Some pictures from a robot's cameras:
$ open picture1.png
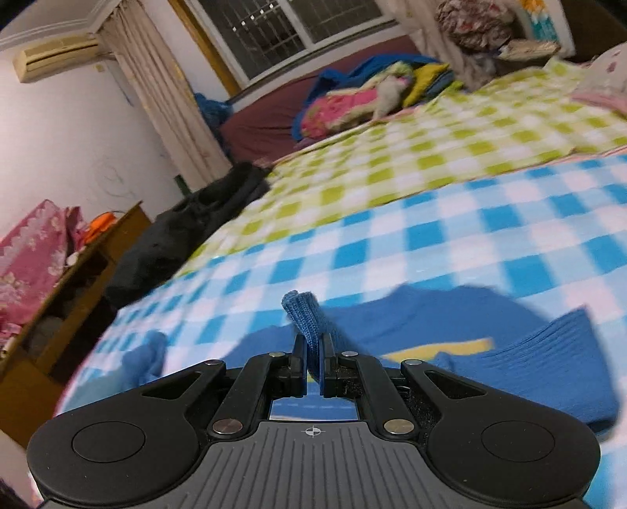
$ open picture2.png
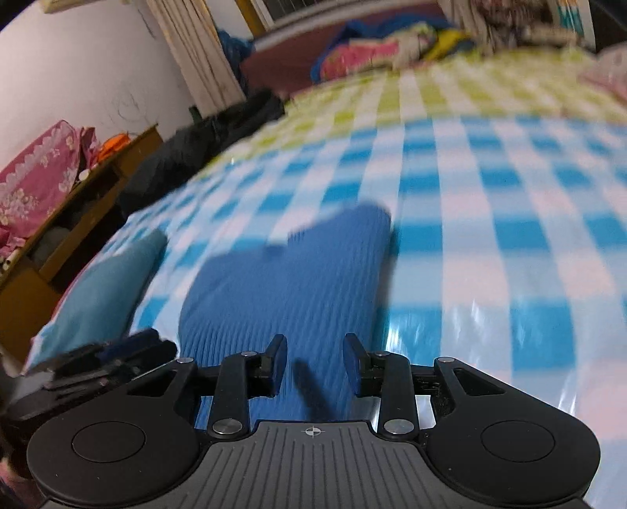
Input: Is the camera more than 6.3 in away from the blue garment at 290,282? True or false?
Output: True
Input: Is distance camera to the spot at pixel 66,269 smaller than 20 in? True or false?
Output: False
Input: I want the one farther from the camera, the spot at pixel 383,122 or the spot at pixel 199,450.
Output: Out of the spot at pixel 383,122 and the spot at pixel 199,450, the one further from the camera is the spot at pixel 383,122.
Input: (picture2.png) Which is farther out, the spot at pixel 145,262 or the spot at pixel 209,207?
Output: Given the spot at pixel 145,262 and the spot at pixel 209,207, the farther one from the lens is the spot at pixel 209,207.
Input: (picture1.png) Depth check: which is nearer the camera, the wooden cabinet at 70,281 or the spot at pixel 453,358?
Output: Looking at the wooden cabinet at 70,281 and the spot at pixel 453,358, the camera sits closer to the spot at pixel 453,358.
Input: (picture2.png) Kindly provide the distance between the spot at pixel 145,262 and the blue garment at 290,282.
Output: The vector from the spot at pixel 145,262 to the blue garment at 290,282 has a length of 13 in.
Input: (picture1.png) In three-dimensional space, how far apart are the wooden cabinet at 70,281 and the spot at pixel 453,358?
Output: The wooden cabinet at 70,281 and the spot at pixel 453,358 are 56 in apart.
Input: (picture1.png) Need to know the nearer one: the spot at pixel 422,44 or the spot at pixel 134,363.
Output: The nearer to the camera, of the spot at pixel 422,44 and the spot at pixel 134,363, is the spot at pixel 134,363.
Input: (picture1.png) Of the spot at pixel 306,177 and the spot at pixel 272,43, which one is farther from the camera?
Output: Depth comparison of the spot at pixel 272,43 and the spot at pixel 306,177: the farther is the spot at pixel 272,43.
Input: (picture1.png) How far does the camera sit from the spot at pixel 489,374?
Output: The camera is separated from the spot at pixel 489,374 by 7 in.
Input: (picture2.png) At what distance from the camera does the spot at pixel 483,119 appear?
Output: The spot at pixel 483,119 is at a depth of 17 in.
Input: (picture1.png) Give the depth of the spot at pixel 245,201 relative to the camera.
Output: The spot at pixel 245,201 is at a depth of 34 in.
